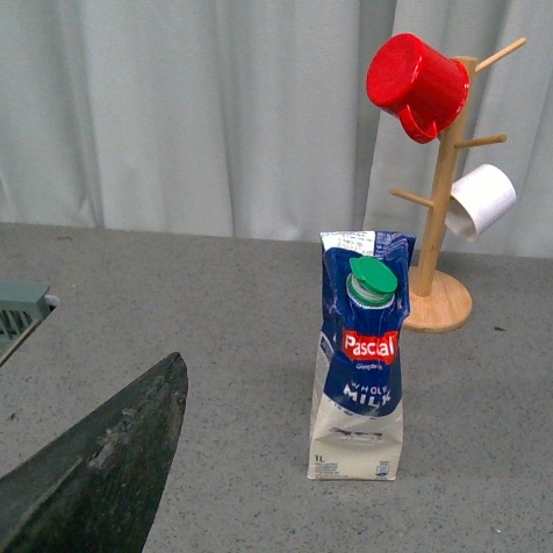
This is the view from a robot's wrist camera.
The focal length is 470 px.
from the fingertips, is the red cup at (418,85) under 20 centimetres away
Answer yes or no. No
